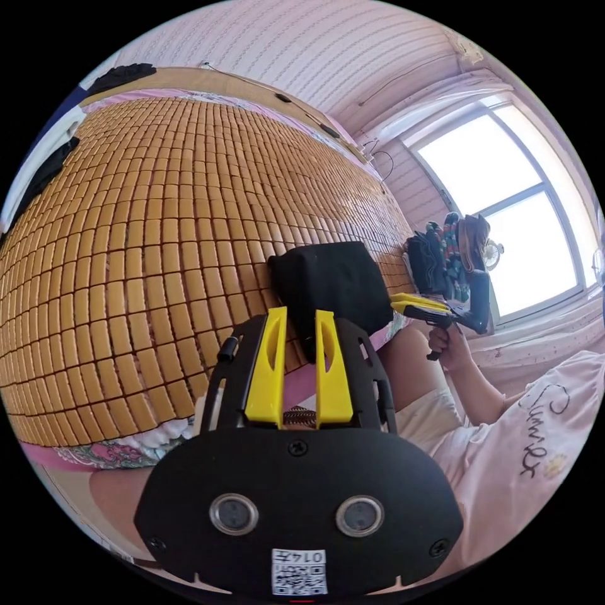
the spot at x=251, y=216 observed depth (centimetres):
34.8
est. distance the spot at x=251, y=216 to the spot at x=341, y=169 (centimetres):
81.6
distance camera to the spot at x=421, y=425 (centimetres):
35.5
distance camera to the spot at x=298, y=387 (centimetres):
32.6
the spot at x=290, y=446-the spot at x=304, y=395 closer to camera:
spot at x=290, y=446
